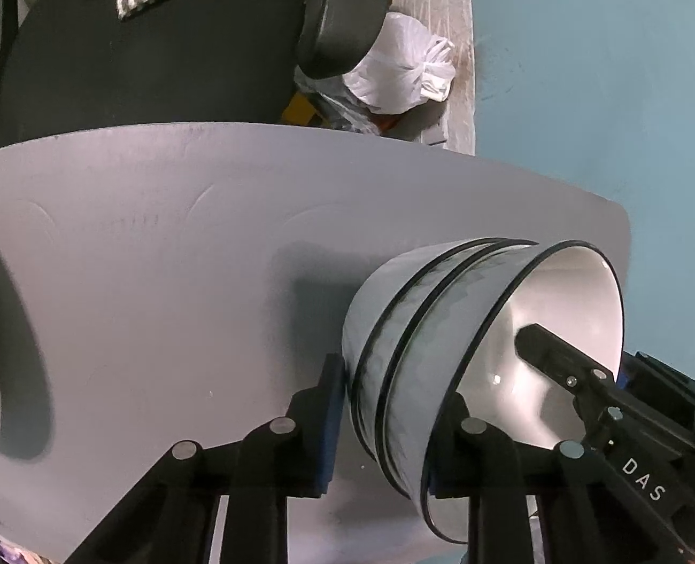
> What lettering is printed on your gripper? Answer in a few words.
White letters reading "DAS".
> hey which is further back, the black office chair located at column 163, row 53 or point column 482, row 472
The farther one is the black office chair located at column 163, row 53.
> By what amount is the tied white bag located at column 402, row 68 deeper than the grey table located at column 163, row 240 (cm)? No need to be exact.
I'd say 30 centimeters.
> Would point column 180, row 205 be more than 20 centimeters from the camera in this shot? Reply YES or NO.
NO
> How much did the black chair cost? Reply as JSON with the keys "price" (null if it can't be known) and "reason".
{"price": null, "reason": "I can't tell what the chair cost from a photo."}
> which one is more distant point column 233, row 132 or point column 395, row 82
Point column 395, row 82 sits farther back.
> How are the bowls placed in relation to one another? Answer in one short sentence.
The bowls are nested one inside another.
